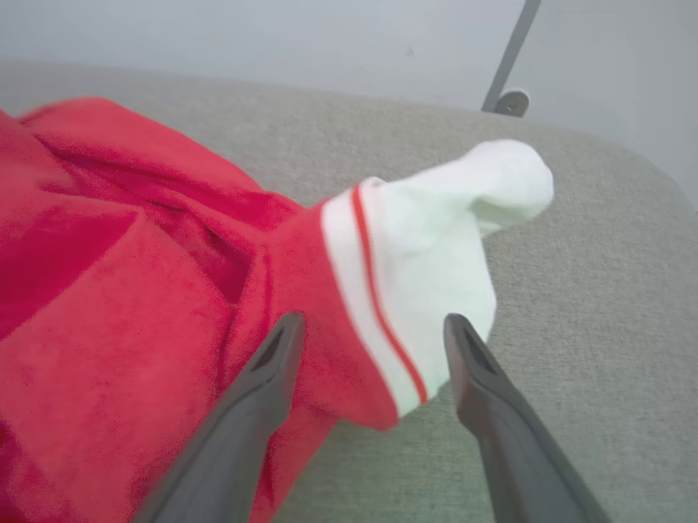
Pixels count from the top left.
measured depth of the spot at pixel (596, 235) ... 24.2cm
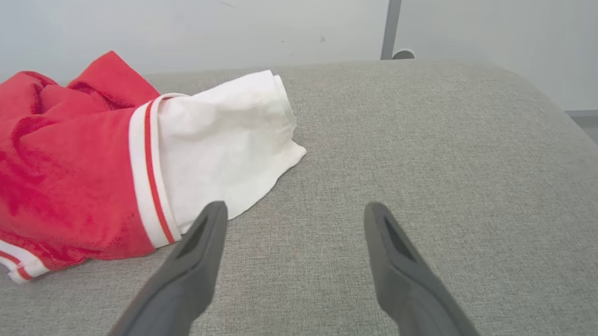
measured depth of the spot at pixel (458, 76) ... 38.6cm
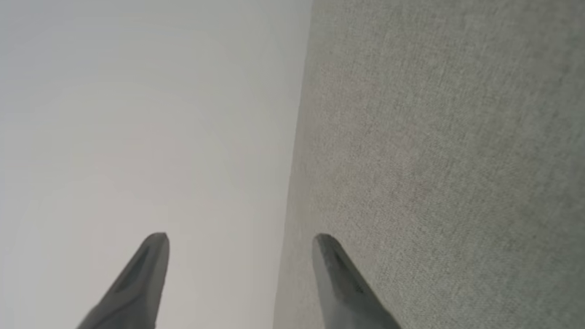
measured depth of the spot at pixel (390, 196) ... 20.4cm
